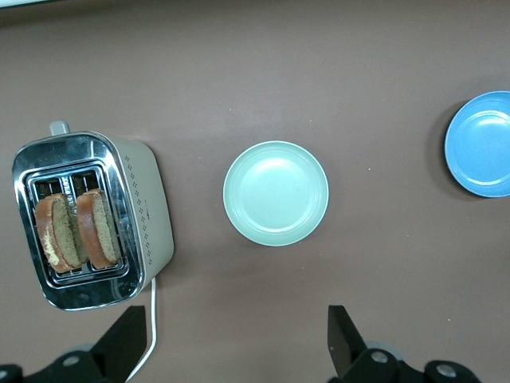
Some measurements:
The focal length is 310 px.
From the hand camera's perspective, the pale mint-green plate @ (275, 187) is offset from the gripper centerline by 3.8 cm up.
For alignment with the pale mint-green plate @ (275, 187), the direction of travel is right.
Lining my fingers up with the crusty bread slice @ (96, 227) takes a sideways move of 19.5 cm left.
